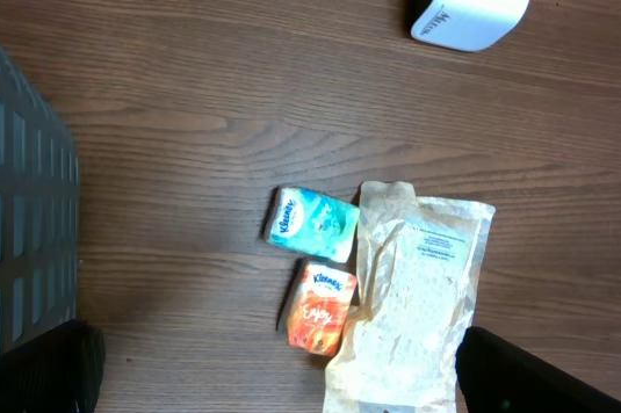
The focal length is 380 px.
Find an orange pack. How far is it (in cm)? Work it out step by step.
Pixel: (315, 312)
Edges: (304, 348), (329, 267)
Size in the image = √((329 - 304)² + (348 - 267)²) = 85 px
True size ≈ 7.5 cm
Depth = focal length × true size / size in the image = 380 × 7.5 / 85 = 33.5 cm
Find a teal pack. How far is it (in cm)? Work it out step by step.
Pixel: (312, 225)
Edges: (271, 212), (353, 234)
Size in the image = √((353 - 271)² + (234 - 212)²) = 85 px
True size ≈ 7.6 cm
Depth = focal length × true size / size in the image = 380 × 7.6 / 85 = 34.0 cm
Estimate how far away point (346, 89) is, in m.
0.365
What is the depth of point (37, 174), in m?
0.195
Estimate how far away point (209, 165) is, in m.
0.338
